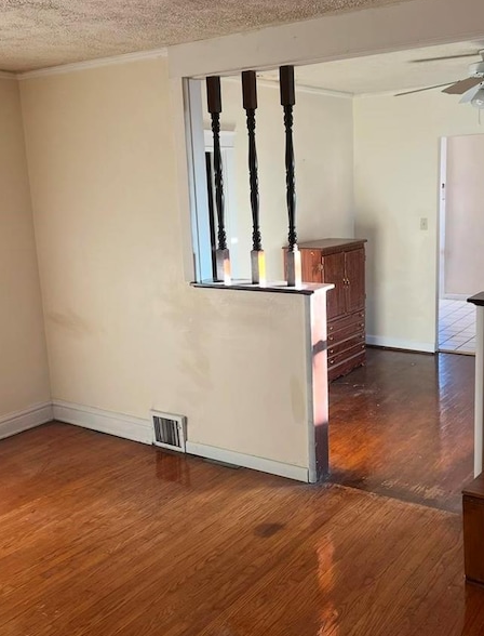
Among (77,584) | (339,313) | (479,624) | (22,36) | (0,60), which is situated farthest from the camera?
(339,313)

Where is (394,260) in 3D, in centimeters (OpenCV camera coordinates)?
(141, -54, 609)

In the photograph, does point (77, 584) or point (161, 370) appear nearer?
point (77, 584)

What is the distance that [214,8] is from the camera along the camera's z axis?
110 inches

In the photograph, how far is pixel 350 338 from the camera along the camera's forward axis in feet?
18.3

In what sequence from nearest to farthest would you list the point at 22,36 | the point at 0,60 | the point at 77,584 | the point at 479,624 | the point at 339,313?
the point at 479,624 < the point at 77,584 < the point at 22,36 < the point at 0,60 < the point at 339,313

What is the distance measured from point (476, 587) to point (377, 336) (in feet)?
12.9

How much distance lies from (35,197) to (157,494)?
7.06 feet

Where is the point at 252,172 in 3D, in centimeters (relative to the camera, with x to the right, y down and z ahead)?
(6, -77, 352)

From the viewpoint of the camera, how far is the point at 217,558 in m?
2.85

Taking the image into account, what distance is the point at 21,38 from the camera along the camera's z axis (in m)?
3.27

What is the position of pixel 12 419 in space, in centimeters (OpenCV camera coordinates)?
(-150, 66, 447)

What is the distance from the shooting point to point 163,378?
159 inches

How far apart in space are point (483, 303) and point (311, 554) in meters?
1.29

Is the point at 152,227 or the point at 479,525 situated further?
the point at 152,227

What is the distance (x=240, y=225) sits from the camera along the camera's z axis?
16.0ft

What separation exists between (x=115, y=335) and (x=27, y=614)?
1951 mm

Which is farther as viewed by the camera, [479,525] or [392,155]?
[392,155]

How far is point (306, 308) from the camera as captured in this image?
339 centimetres

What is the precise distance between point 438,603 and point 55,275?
3.11 metres

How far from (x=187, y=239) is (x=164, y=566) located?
1.74 metres

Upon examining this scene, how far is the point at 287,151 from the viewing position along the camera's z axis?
346cm

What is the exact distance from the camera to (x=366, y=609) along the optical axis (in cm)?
245
